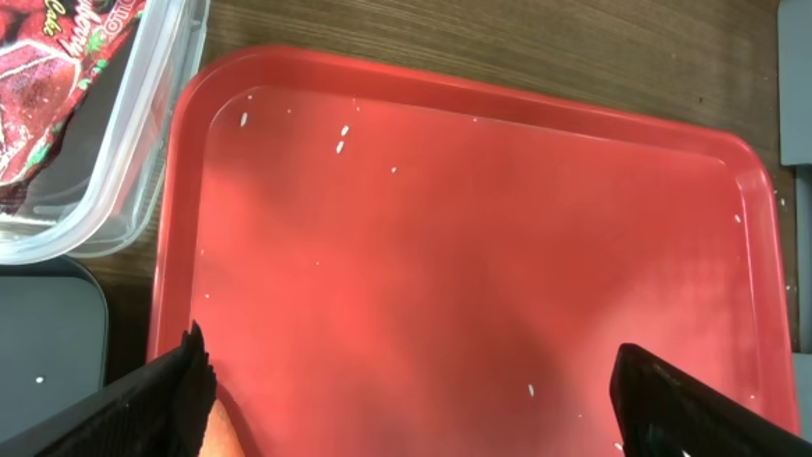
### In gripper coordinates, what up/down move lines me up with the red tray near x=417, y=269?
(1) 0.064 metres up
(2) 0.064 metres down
(2) 0.064 metres down

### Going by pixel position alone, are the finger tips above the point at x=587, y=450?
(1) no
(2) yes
(2) yes

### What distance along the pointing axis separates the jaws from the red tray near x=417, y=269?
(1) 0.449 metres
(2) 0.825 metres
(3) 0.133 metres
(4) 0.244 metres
(3) 0.133 metres

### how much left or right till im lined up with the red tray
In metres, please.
0.003 metres to the right

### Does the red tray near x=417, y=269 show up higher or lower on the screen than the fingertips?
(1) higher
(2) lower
(1) higher

